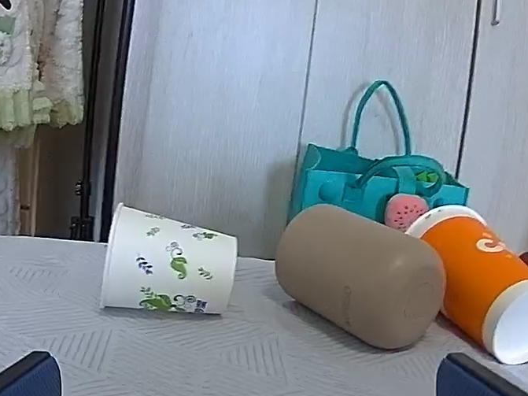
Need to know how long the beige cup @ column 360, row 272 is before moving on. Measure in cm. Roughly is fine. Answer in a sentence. Measured along its longest side, the beige cup @ column 360, row 272 is about 12 centimetres.
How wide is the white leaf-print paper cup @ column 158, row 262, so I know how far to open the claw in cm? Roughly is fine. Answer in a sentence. Measured across, the white leaf-print paper cup @ column 158, row 262 comes to 8 centimetres.
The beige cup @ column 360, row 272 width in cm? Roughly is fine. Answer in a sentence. Side to side, the width of the beige cup @ column 360, row 272 is about 7 centimetres.
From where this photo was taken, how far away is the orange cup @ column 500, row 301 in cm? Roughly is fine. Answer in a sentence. The camera depth at the orange cup @ column 500, row 301 is 36 centimetres.
